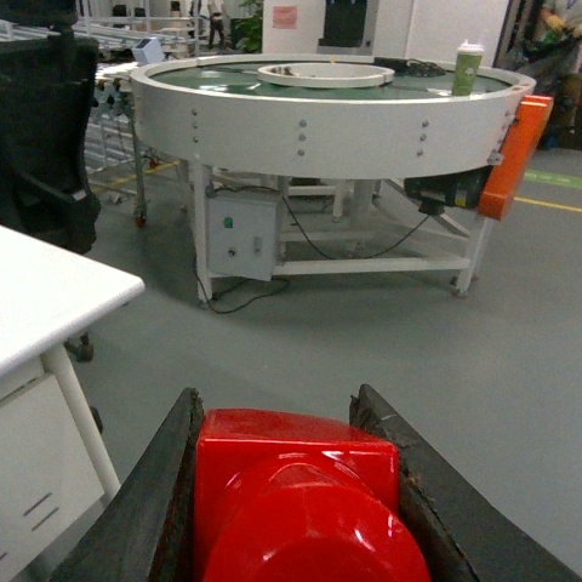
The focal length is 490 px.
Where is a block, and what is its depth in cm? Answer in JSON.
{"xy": [303, 502], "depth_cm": 6.2}
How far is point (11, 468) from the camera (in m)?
0.723
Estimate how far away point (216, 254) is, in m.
1.897
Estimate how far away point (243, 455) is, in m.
0.075
